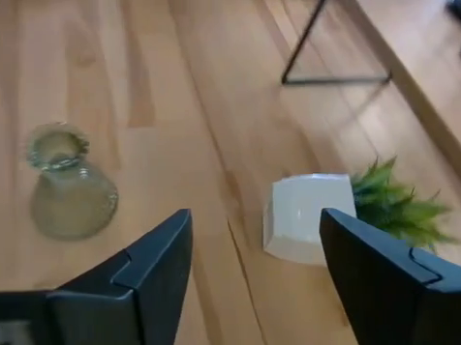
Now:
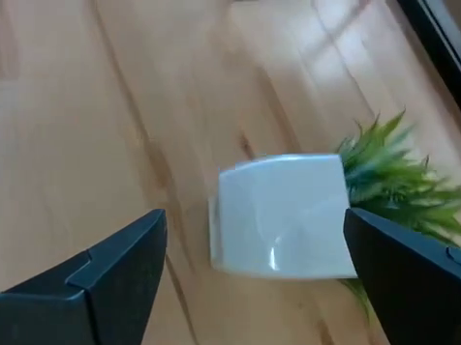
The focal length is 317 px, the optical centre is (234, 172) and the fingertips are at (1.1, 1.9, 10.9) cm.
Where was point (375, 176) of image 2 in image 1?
[370, 191]
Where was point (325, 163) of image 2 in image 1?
[340, 182]
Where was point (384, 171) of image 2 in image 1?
[376, 188]
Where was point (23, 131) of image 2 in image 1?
[156, 156]
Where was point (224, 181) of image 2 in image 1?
[276, 187]
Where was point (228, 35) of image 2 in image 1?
[278, 109]
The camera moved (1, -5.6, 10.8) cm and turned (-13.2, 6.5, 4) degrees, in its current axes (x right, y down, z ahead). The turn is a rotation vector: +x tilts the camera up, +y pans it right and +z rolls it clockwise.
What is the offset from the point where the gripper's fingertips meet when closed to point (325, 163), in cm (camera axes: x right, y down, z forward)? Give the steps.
Same point in image 1: (340, 182)
Lens distortion: small
Corrected for the turn = (340, 182) rotated by (13.2, -6.5, -4) degrees = (301, 103)
Parallax in y = 103 - 163 = -60 px
Pixels from centre = 103 - 172 = -69 px
Depth = (focal length * move down - pixels from centre * move ahead) / parallax = (317 * (-5.6) - (-69) * 10.8) / (-60) = (-1775.2 - (-745.2)) / (-60) = -1030 / (-60) = 17.2 cm
Right of the camera = (x - centre x) * depth / focal length = (325 - 234) * 17.2 / 317 = 4.9 cm
Down from the camera = (y - centre y) * depth / focal length = (163 - 172) * 17.2 / 317 = -0.5 cm
Offset = (right, down, depth) - fingertips = (4.9, -0.5, 17.2) - (1.1, 1.9, 10.9) = (3.8, -2.4, 6.3) cm
Would the fingertips close on that exact spot? no
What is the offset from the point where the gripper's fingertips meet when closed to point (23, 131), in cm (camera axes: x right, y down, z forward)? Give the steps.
Same point in image 1: (156, 156)
Lens distortion: small
Corrected for the turn = (156, 156) rotated by (13.2, -6.5, -4) degrees = (109, 86)
Parallax in x = 109 - 23 = 86 px
Pixels from centre = 109 - 234 = -125 px
Depth = (focal length * move right - pixels from centre * move ahead) / parallax = (317 * 1 - (-125) * 10.8) / 86 = (317 - (-1350)) / 86 = 1667 / 86 = 19.4 cm
Right of the camera = (x - centre x) * depth / focal length = (23 - 234) * 19.4 / 317 = -12.9 cm
Down from the camera = (y - centre y) * depth / focal length = (131 - 172) * 19.4 / 317 = -2.5 cm
Offset = (right, down, depth) - fingertips = (-12.9, -2.5, 19.4) - (1.1, 1.9, 10.9) = (-14.0, -4.4, 8.5) cm
Would the fingertips close on that exact spot? no
